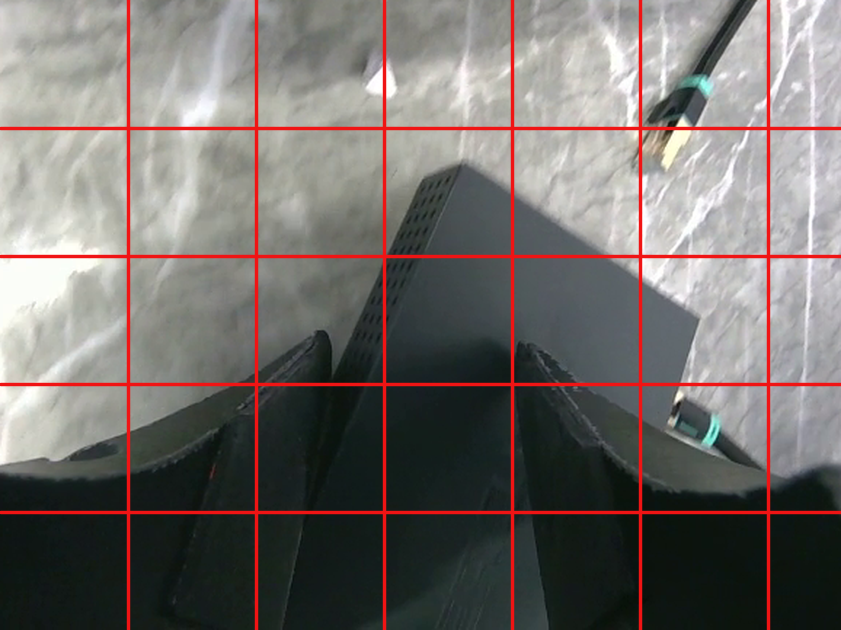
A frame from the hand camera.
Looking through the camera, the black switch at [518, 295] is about 15.4 cm away.
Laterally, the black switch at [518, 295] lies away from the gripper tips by 2.6 cm to the right.
